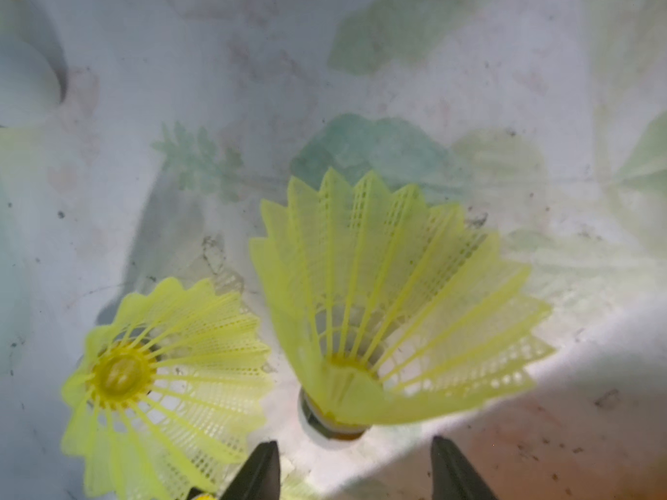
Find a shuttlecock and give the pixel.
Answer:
(381,308)

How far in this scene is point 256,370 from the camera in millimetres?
131

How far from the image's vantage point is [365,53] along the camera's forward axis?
9.4 centimetres

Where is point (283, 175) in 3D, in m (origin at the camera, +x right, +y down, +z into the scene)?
(-0.016, -0.023, 0.110)

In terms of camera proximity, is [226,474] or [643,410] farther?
[226,474]

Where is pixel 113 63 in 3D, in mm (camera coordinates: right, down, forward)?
(-76, -60, 119)

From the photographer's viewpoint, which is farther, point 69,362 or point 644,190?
point 69,362

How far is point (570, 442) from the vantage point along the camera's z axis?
103mm

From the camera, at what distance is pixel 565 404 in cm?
10.1

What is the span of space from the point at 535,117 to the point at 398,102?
0.036 m

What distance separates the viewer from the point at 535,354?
0.323ft

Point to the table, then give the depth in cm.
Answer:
(177,65), 11.2 cm

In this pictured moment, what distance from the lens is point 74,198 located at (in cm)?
14.2

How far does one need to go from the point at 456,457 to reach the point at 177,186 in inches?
4.79

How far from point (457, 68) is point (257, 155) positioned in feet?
0.212

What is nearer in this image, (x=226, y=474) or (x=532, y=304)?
(x=532, y=304)

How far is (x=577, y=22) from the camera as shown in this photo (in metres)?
0.077

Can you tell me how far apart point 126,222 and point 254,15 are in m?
0.089

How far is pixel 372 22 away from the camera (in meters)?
0.091
